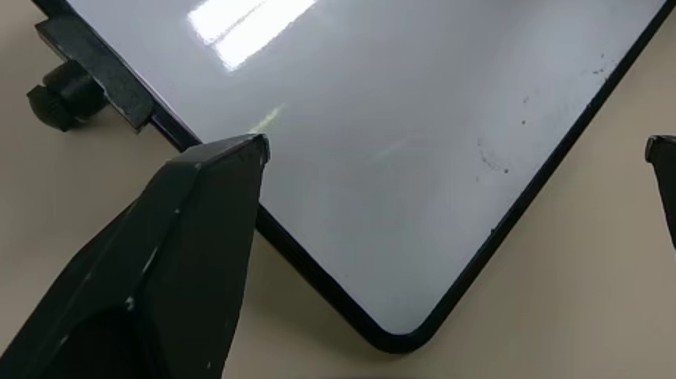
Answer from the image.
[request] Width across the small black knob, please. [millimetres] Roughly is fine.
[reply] 15 mm
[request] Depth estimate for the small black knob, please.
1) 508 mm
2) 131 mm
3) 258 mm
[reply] 2)
